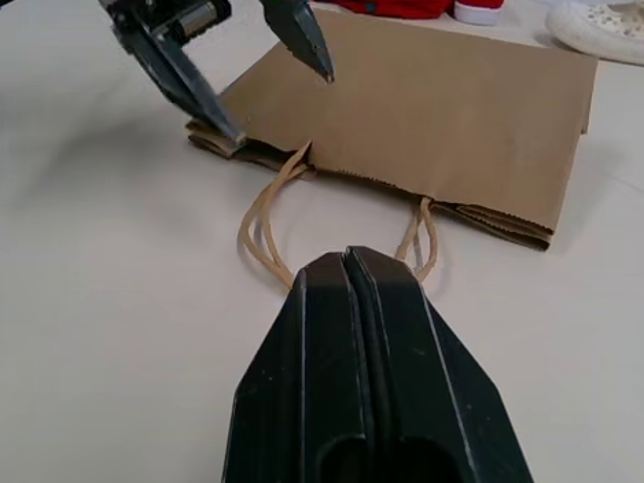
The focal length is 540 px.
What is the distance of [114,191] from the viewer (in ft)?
0.933

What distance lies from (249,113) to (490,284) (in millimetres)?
162

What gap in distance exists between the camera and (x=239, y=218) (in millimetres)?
271

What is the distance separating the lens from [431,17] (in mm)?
666

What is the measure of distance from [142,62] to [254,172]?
0.094 m

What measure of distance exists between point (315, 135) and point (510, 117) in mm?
109

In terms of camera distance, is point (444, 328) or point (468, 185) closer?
point (444, 328)

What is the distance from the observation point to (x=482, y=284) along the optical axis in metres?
0.244

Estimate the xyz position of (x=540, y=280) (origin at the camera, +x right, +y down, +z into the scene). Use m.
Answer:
(0.099, 0.018, 0.249)

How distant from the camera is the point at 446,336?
2.73 inches

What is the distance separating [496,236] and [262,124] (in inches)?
5.45

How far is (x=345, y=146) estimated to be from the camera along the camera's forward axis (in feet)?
0.948

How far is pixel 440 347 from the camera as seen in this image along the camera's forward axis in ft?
0.220

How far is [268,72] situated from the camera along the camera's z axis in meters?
0.331

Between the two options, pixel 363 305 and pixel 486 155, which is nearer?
pixel 363 305

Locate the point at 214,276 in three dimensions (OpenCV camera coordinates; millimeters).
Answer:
(-47, 15, 237)

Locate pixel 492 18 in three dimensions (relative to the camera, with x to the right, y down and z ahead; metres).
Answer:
(0.205, -0.269, 0.657)

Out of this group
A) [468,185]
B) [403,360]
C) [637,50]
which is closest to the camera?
[403,360]

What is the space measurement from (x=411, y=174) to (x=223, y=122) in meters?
0.099

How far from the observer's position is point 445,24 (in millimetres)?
669

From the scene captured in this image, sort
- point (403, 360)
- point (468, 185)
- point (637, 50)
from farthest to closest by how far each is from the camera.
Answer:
point (637, 50) → point (468, 185) → point (403, 360)

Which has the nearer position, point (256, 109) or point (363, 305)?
point (363, 305)

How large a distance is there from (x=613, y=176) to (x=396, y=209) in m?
0.161
